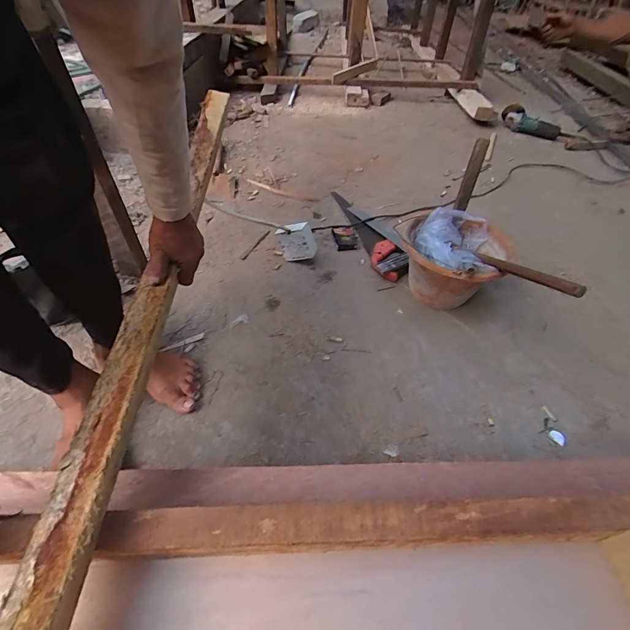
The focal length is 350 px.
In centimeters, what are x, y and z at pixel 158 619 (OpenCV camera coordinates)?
(-15.5, 30.2, 34.4)

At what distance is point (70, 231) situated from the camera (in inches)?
18.28

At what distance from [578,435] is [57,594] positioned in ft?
2.75

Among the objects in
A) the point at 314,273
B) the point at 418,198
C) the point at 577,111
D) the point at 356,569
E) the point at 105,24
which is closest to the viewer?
the point at 105,24

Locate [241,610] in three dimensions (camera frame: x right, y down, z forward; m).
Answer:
(-0.075, 0.302, 0.355)

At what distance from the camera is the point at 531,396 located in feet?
2.47

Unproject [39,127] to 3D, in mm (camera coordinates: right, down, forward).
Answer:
(-310, -210, 390)

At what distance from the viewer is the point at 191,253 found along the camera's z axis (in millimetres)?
561

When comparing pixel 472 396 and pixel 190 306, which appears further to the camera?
pixel 190 306

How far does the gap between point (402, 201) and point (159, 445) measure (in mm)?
1096

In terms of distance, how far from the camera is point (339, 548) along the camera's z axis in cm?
38.4

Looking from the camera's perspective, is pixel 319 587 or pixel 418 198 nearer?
pixel 319 587

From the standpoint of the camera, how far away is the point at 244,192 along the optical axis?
1.22 meters

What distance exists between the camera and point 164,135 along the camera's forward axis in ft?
1.36

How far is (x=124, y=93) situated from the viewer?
366 millimetres

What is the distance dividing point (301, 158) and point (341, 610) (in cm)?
143.7

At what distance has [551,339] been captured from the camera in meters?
0.89

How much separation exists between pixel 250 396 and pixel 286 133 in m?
1.34

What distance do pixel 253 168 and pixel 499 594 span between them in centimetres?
136.9

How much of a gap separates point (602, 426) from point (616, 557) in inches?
15.77

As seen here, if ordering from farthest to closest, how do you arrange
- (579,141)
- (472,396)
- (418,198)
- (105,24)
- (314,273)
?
1. (579,141)
2. (418,198)
3. (314,273)
4. (472,396)
5. (105,24)

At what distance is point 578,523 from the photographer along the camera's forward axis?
0.38 meters

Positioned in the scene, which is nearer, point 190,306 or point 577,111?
point 190,306
